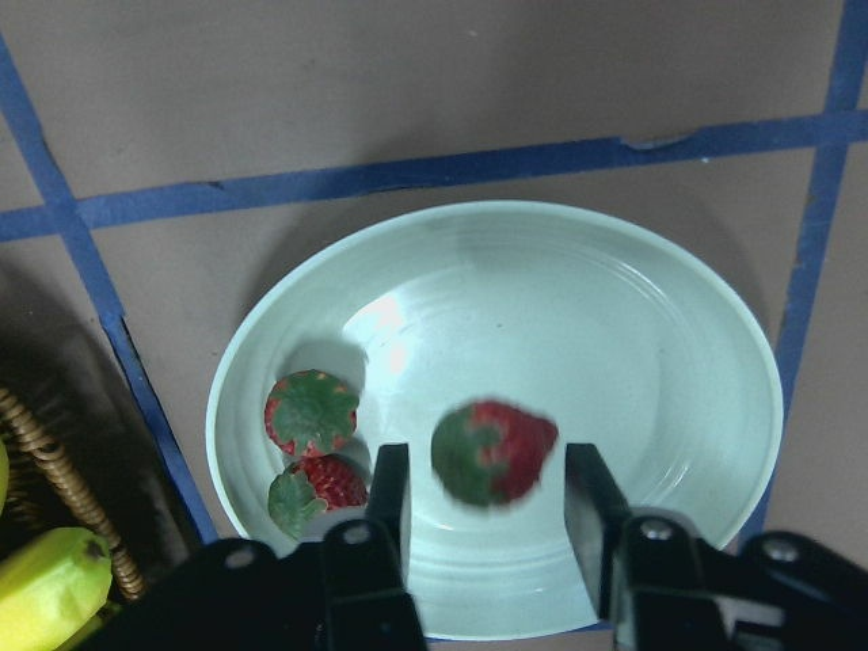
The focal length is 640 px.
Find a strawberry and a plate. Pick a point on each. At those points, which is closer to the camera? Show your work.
Strawberry: pixel (492, 446), depth ≈ 15.6 cm
Plate: pixel (564, 312), depth ≈ 21.1 cm
Compare the depths: 15.6 < 21.1
Answer: strawberry
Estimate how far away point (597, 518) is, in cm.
12.1
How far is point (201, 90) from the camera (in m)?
0.180
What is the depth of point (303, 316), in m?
0.199
